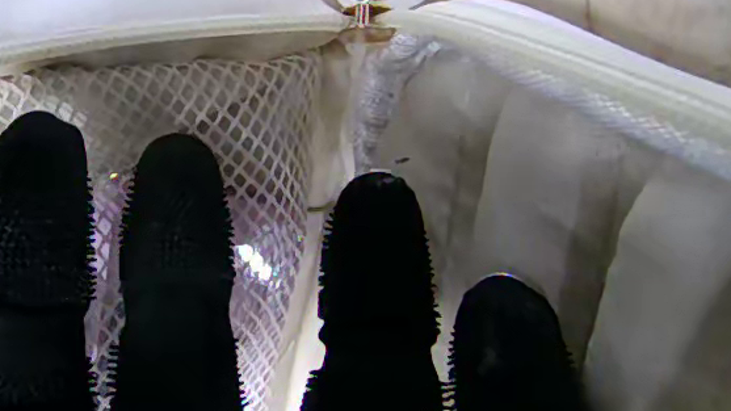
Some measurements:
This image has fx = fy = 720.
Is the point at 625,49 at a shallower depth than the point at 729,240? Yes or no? no
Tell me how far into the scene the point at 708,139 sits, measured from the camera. 9.9 cm
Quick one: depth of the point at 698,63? 11.5 cm
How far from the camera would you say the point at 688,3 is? 11.6 cm
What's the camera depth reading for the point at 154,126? 11.8 cm
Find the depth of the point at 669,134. 10.3 cm
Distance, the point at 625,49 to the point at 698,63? 1.1 cm
